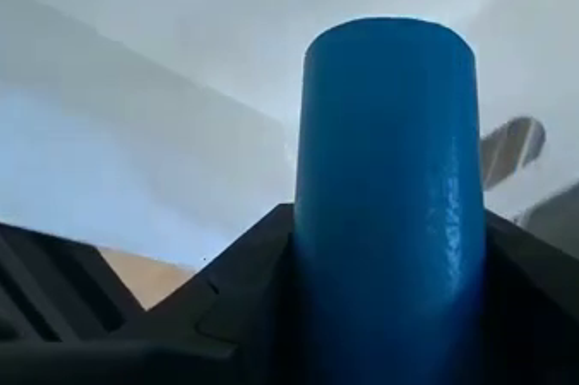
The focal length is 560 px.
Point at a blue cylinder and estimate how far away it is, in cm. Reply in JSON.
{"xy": [389, 240], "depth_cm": 7.5}
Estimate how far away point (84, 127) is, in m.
0.180
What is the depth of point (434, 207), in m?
0.077
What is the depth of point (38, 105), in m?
0.173
